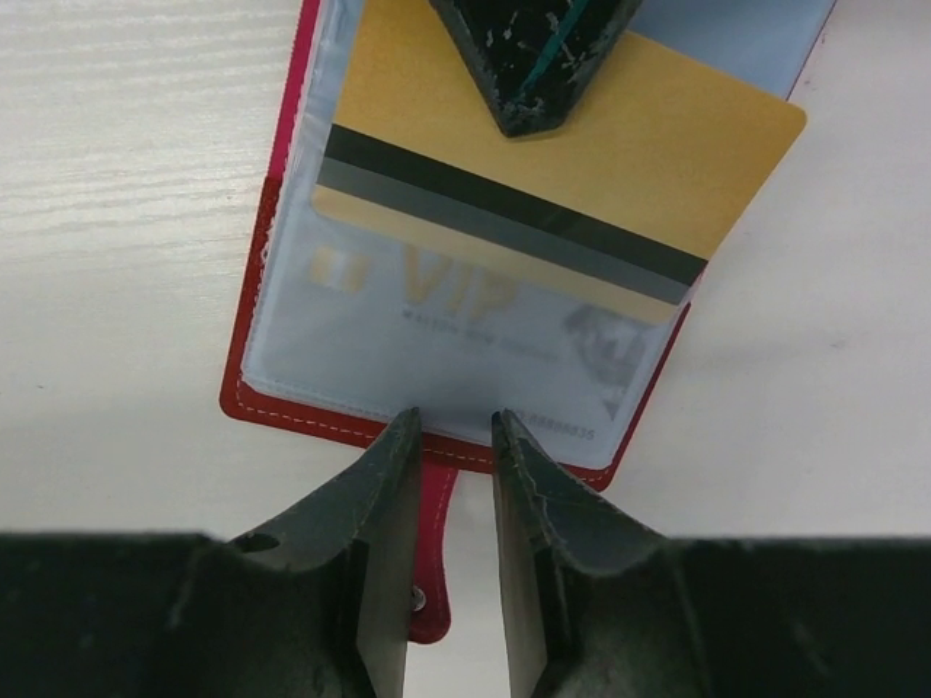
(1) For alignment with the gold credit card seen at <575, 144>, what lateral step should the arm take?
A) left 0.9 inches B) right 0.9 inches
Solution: B) right 0.9 inches
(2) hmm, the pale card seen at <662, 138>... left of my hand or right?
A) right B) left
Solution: A) right
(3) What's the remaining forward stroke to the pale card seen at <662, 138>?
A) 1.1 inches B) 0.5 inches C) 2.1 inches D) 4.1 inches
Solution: A) 1.1 inches
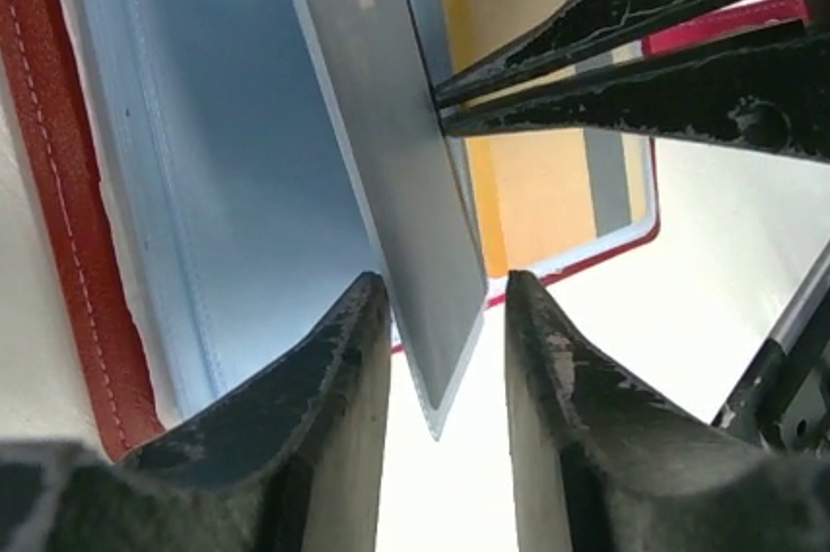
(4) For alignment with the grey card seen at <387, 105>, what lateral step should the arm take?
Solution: Left 0.4 inches
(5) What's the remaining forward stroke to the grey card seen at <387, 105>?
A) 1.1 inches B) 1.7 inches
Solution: A) 1.1 inches
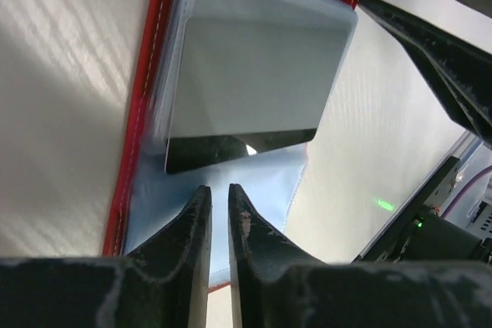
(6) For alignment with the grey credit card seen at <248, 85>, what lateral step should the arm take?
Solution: Right 0.5 inches
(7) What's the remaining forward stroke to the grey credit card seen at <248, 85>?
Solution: 0.8 inches
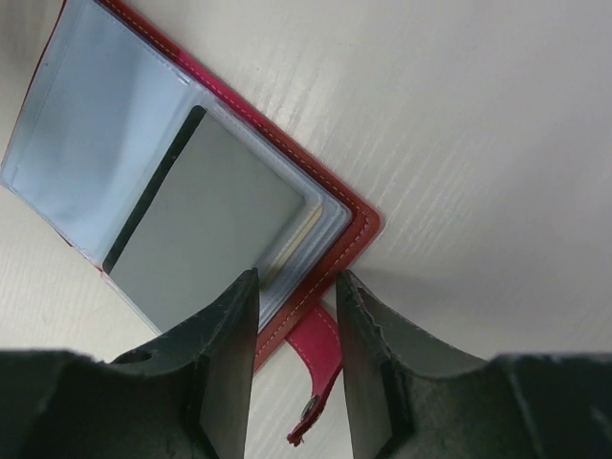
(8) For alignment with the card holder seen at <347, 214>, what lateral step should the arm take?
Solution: Right 0.7 inches
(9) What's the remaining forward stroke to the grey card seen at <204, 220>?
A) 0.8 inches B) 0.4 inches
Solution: A) 0.8 inches
